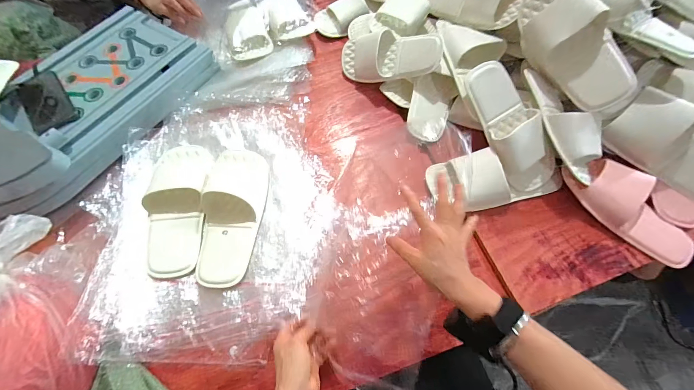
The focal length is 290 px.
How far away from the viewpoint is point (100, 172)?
0.56m

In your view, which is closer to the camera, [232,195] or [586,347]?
[232,195]

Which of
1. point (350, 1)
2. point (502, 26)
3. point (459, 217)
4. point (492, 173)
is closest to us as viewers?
point (459, 217)

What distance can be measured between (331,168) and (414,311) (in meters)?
0.29

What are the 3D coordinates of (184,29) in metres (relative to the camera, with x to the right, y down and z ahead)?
(-0.402, -0.409, 0.727)

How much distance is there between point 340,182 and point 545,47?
407mm

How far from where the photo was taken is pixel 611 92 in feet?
1.48

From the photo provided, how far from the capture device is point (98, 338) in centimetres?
41.7

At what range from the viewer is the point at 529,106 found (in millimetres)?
515

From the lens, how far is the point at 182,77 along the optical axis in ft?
2.02

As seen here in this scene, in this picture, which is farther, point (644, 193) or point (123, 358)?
point (644, 193)

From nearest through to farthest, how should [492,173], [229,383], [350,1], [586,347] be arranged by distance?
[229,383] → [492,173] → [350,1] → [586,347]

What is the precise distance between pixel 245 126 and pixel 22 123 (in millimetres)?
404

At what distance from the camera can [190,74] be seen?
620 millimetres

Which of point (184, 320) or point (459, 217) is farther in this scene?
point (184, 320)

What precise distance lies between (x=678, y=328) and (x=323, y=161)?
1106 millimetres

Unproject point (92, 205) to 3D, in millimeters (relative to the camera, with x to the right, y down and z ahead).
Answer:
(-456, 19, 527)

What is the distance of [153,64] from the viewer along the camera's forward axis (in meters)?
0.62

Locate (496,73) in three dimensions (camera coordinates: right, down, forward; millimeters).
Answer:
(255, -208, 503)

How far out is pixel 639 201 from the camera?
47.9 cm

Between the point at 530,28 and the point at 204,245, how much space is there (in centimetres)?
66.8

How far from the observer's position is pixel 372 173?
0.57 m

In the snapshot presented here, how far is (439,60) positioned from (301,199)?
0.36 metres
